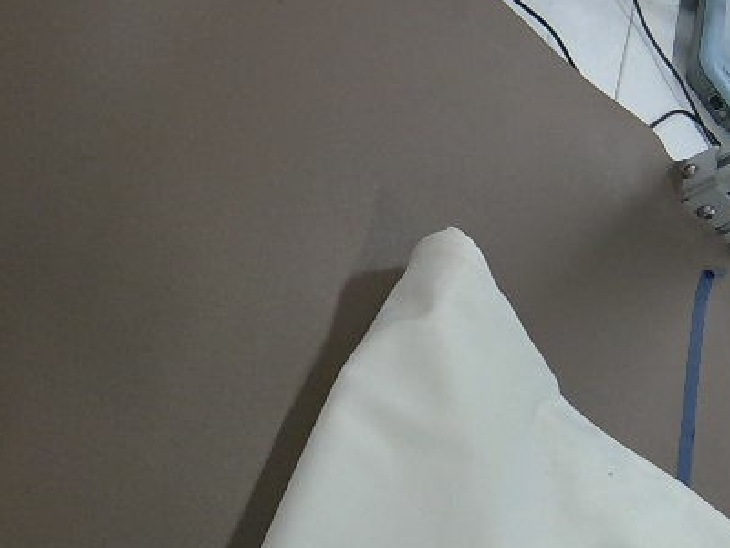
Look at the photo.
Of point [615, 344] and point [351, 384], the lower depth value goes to point [351, 384].
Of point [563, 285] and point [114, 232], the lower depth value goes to point [114, 232].
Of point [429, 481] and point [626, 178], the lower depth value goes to point [429, 481].
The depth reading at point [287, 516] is 27 cm.
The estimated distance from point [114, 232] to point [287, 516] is 10 cm.
